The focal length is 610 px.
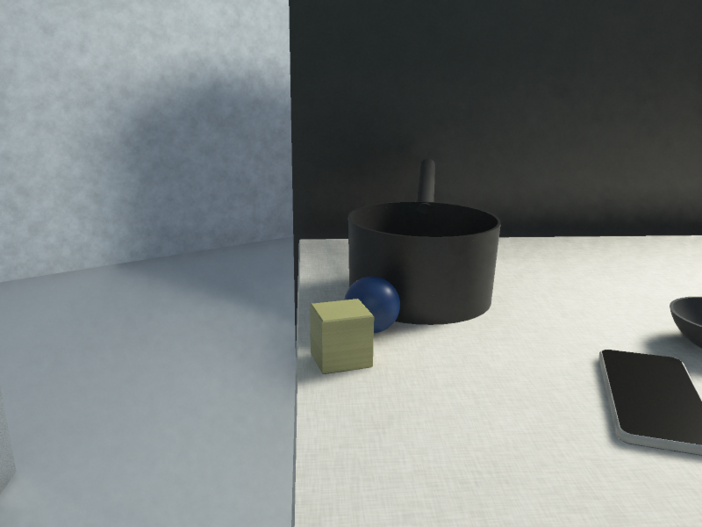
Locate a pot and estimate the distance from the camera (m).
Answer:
(427, 264), 0.612 m

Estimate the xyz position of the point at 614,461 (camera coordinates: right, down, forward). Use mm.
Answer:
(181, 136, 417)

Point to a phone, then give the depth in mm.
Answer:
(653, 400), 478 mm

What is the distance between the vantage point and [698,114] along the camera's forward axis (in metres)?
0.99

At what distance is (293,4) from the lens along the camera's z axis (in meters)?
0.89

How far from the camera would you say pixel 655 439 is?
429 millimetres

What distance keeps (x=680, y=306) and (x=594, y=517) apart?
0.34m

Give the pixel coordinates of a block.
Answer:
[341,335]

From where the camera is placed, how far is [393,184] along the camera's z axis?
0.99 m

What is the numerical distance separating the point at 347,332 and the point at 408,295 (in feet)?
0.40

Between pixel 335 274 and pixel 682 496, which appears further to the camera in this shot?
pixel 335 274

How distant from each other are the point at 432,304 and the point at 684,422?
0.25 metres

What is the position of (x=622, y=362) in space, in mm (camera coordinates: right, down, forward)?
(242, 88, 540)

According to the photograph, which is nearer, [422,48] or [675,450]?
[675,450]

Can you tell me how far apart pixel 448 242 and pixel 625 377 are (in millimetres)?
201

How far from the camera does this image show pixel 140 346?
7.671 ft

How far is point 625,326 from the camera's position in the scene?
0.64 meters

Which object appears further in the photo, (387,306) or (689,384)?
(387,306)

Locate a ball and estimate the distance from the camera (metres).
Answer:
(376,300), 0.582 metres

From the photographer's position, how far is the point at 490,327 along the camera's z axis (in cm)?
63.0

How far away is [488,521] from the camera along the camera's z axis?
1.183 feet
